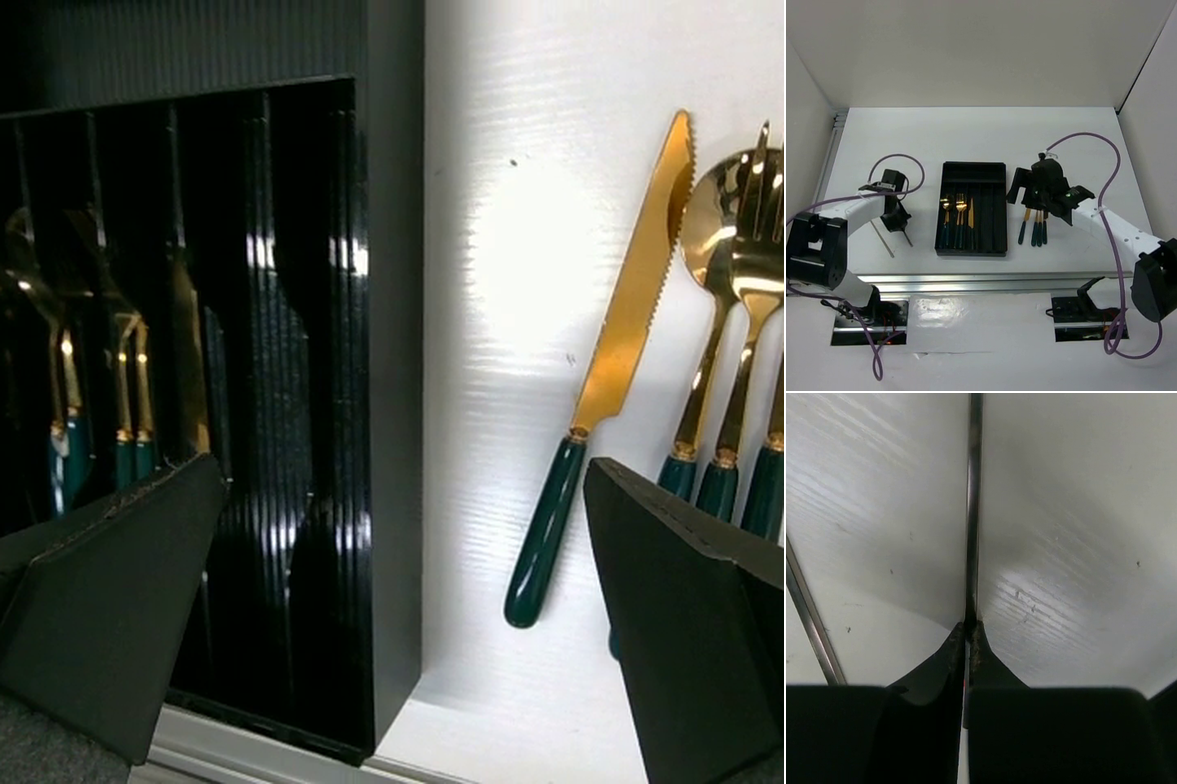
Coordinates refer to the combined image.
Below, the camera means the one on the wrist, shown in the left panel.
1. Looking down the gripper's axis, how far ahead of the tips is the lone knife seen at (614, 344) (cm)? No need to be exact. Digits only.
8
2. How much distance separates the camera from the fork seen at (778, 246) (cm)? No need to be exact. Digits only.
20
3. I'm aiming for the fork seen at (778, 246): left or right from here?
right
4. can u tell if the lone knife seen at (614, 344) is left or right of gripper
right
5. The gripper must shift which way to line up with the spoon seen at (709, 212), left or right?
right
